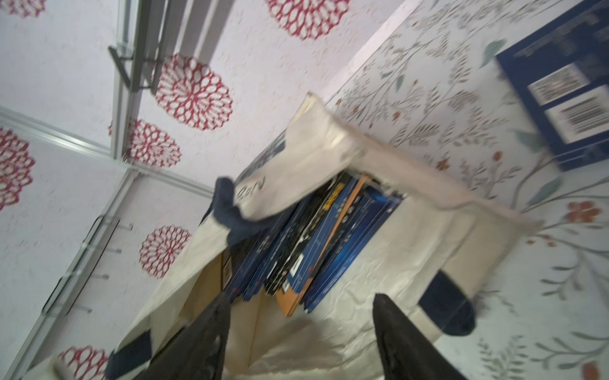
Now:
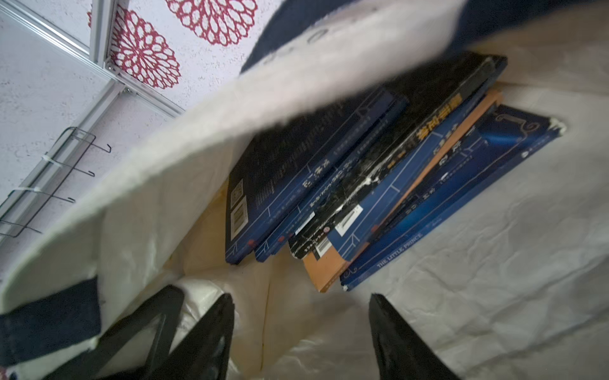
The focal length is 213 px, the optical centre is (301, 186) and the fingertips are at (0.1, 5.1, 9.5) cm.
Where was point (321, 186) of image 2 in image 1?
[275, 245]
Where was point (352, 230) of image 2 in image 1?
[298, 272]
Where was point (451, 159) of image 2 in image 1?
[354, 216]
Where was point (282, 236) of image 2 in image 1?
[257, 281]
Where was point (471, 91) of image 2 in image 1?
[348, 179]
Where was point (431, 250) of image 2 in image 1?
[351, 277]
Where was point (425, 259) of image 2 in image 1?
[348, 284]
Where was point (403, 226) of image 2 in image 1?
[336, 262]
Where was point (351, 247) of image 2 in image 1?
[298, 284]
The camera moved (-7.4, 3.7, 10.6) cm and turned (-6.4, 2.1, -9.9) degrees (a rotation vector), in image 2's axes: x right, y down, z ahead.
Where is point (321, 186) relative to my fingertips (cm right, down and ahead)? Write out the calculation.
Match in image 1: (275, 245)
Lens distortion: small
Without the rotation = (275, 245) rotated by (6.4, -2.1, 9.9) degrees = (260, 215)
Disparity in x = 260 - 321 = -61 px
Pixels from centre = 260 - 301 = -41 px
Depth = (focal length * move right - pixels from centre * move ahead) / disparity = (213 * (-7.4) - (-41) * 10.6) / (-61) = (-1576.2 - (-434.6)) / (-61) = -1141.6 / (-61) = 18.7 cm
Right of the camera = (x - centre x) * depth / focal length = (321 - 301) * 18.7 / 213 = 1.8 cm
Down from the camera = (y - centre y) * depth / focal length = (186 - 186) * 18.7 / 213 = 0.0 cm
From the fingertips = (right, down, depth) - fingertips = (1.8, 0.0, 18.7) - (0.1, 5.1, 9.5) = (1.7, -5.1, 9.2) cm
Between the fingers? no
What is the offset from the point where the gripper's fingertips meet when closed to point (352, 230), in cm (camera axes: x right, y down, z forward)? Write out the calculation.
Match in image 1: (298, 272)
Lens distortion: small
Without the rotation = (298, 272) rotated by (6.4, -2.1, 9.9) degrees = (278, 243)
Disparity in x = 278 - 352 = -74 px
Pixels from centre = 278 - 301 = -23 px
Depth = (focal length * move right - pixels from centre * move ahead) / disparity = (213 * (-7.4) - (-23) * 10.6) / (-74) = (-1576.2 - (-243.8)) / (-74) = -1332.4 / (-74) = 18.0 cm
Right of the camera: about 4.3 cm
Down from the camera: about 3.5 cm
From the fingertips = (right, down, depth) - fingertips = (4.3, 3.5, 18.0) - (0.1, 5.1, 9.5) = (4.2, -1.6, 8.5) cm
Between the fingers? no
